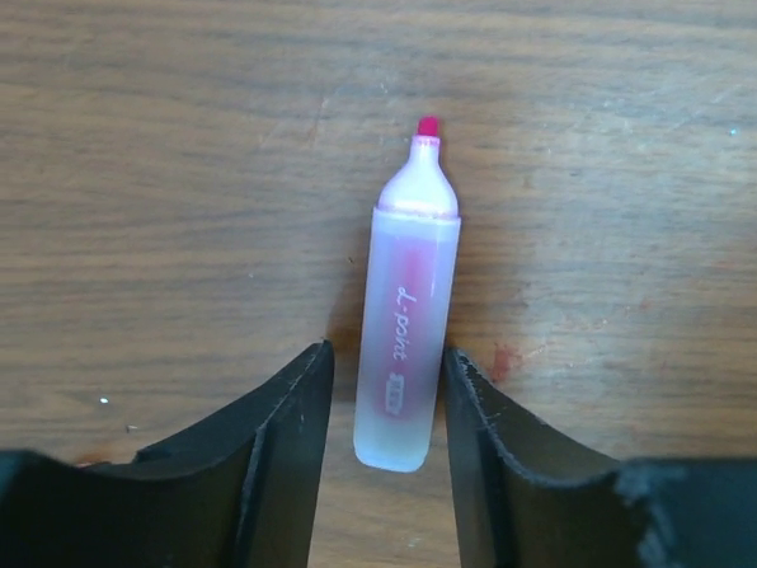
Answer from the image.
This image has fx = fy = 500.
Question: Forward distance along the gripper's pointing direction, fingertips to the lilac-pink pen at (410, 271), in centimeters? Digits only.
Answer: 0.8

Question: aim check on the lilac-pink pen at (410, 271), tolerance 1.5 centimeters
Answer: no

